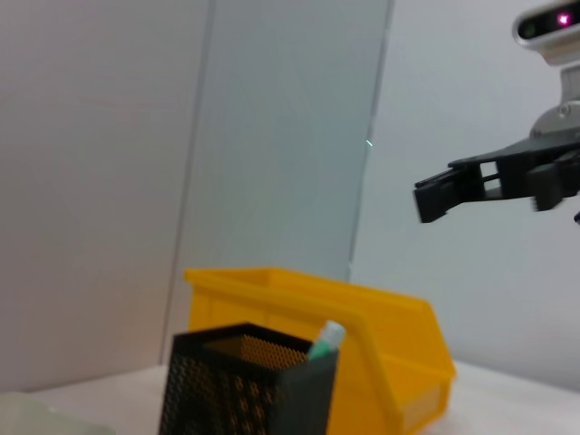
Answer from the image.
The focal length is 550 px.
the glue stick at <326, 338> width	0.6 in
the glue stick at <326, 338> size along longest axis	0.9 in
